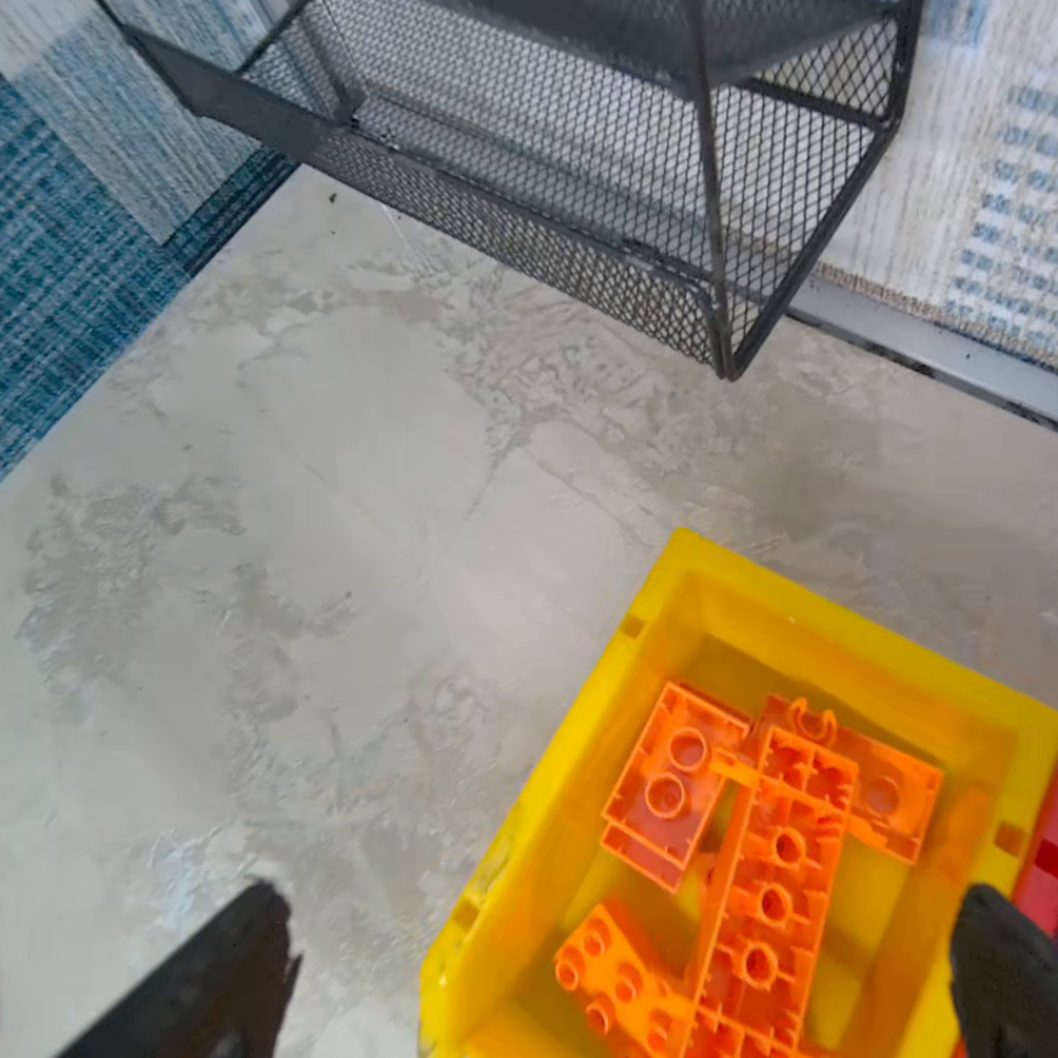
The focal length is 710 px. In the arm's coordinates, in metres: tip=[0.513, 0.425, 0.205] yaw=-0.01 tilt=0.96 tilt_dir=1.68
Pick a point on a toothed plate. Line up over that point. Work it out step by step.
Toothed plate: at (775, 903)
Spot straight below the gripper: (690, 942)
Error right in the image ≈ 0.026 m
Error up in the image ≈ 0.009 m
Image right, in the arm's axes = (cos(yaw), sin(yaw)) = (cos(-0.01), sin(-0.01)) = (1.000, -0.010)
Image up, in the arm's axes = (-sin(yaw), cos(yaw)) = (0.010, 1.000)
Move = error right × image right + error up × image up = 0.026 × (1.000, -0.010) + 0.009 × (0.010, 1.000) = (0.026, 0.009) m
Target = tip + move = (0.513, 0.425) + (0.026, 0.009) = (0.539, 0.434) m
Length of the move = √(0.026² + 0.009²) = 0.028 m
Already lined up (within 0.02 m)? 0.028 ≥ 0.02, so no
